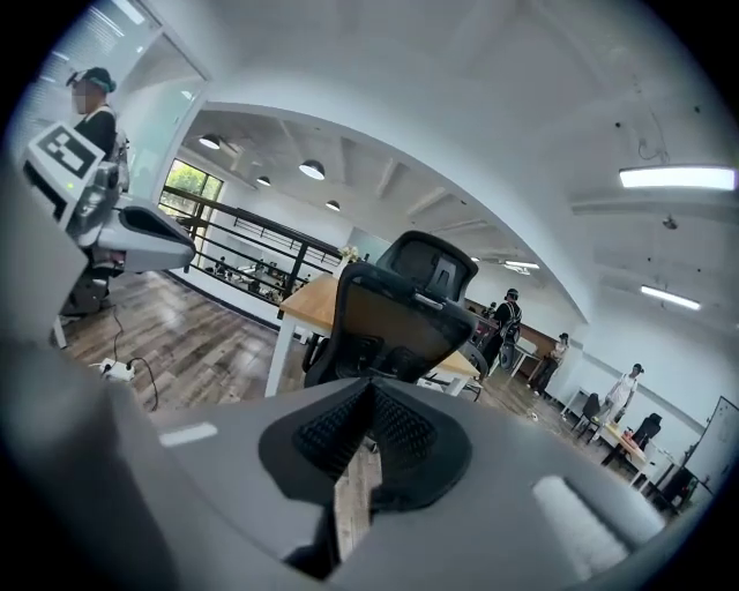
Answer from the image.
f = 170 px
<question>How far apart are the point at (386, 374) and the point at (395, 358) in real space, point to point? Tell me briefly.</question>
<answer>Straight line: 8.7 centimeters.</answer>
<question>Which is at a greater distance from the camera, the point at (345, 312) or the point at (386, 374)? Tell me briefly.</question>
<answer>Farther: the point at (386, 374)</answer>
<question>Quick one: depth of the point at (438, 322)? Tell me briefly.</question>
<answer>The depth is 57.2 centimeters.</answer>
